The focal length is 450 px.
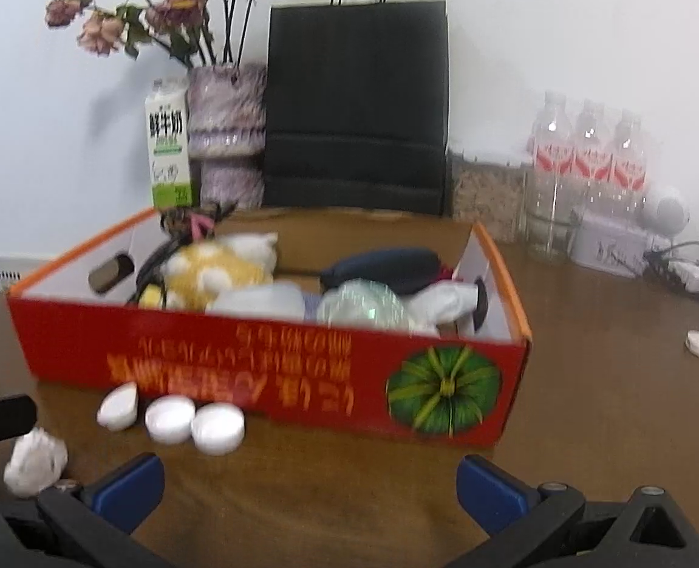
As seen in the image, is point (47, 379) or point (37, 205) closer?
point (47, 379)

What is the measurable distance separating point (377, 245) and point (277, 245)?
99 mm

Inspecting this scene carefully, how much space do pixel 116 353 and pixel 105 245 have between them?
0.156m

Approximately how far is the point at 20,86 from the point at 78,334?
1.009m

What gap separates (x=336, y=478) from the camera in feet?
0.699

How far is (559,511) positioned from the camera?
2.88 inches

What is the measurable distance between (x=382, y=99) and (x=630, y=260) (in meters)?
0.392

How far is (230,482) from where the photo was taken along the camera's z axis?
8.10 inches

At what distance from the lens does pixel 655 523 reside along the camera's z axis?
2.65 inches

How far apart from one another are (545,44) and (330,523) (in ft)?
2.257

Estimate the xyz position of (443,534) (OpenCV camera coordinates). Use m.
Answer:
(0.045, 0.113, 0.182)

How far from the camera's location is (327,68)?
0.574 meters

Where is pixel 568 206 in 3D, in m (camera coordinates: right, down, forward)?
(0.296, -0.113, 0.557)

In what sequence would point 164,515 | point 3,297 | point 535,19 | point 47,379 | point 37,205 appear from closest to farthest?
point 164,515 → point 47,379 → point 3,297 → point 535,19 → point 37,205

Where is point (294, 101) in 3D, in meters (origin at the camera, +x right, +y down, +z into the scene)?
(-0.073, -0.261, 0.602)

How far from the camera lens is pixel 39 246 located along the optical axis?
982 mm

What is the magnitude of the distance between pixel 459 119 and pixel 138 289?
1.728 feet

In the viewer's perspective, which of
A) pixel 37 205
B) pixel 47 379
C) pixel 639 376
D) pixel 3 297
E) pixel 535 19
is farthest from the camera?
pixel 37 205

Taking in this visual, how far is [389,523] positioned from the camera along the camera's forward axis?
0.616ft

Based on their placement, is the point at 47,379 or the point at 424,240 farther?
the point at 424,240

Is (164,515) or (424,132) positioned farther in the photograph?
(424,132)

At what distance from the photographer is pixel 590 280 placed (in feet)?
1.648

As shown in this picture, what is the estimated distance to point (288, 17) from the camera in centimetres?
56.1
